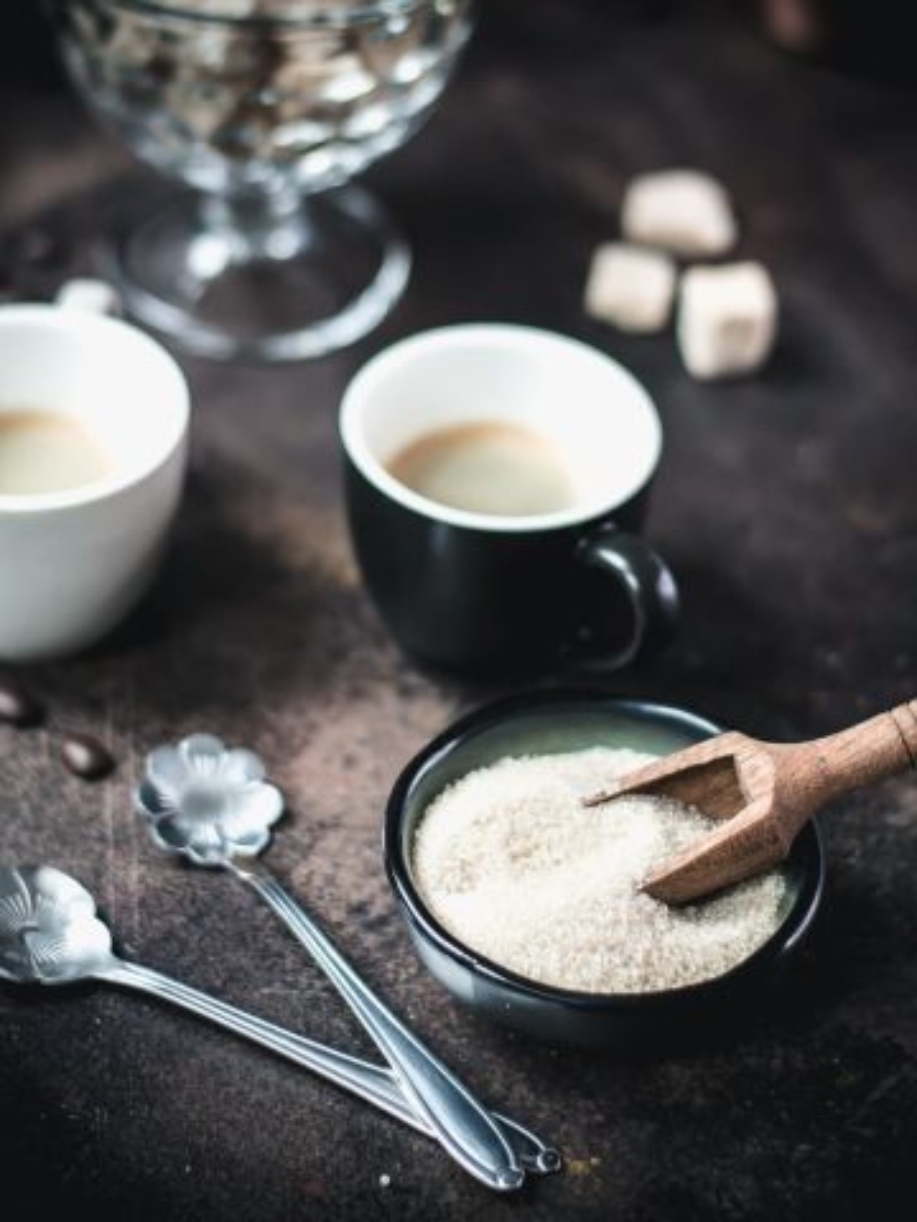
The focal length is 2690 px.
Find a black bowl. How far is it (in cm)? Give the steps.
Location: (546, 999)
Edge pixels: (434, 739), (734, 1029)
Apparent span = √((734 - 434)² + (1029 - 739)²) = 417 px
Actual span ≈ 7.1 cm
Distance = focal length × actual span / apparent span = 2690 × 7.1 / 417 = 45.8 cm
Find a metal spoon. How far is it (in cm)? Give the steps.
Location: (238, 826)
Edge pixels: (166, 749), (513, 1187)
Apparent span = √((513 - 166)² + (1187 - 749)²) = 559 px
Actual span ≈ 10.3 cm
Distance = focal length × actual span / apparent span = 2690 × 10.3 / 559 = 49.6 cm
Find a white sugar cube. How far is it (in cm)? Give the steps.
Location: (678, 212)
Edge pixels: (625, 199), (737, 230)
Apparent span = √((737 - 625)² + (230 - 199)²) = 116 px
Actual span ≈ 2.8 cm
Distance = focal length × actual span / apparent span = 2690 × 2.8 / 116 = 64.9 cm
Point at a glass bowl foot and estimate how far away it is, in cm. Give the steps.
Location: (263, 273)
Edge pixels: (115, 281), (408, 266)
Apparent span = √((408 - 115)² + (281 - 266)²) = 293 px
Actual span ≈ 7.0 cm
Distance = focal length × actual span / apparent span = 2690 × 7.0 / 293 = 64.3 cm
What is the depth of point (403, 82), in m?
0.592
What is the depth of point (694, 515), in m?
0.584
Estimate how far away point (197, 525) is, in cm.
57.2
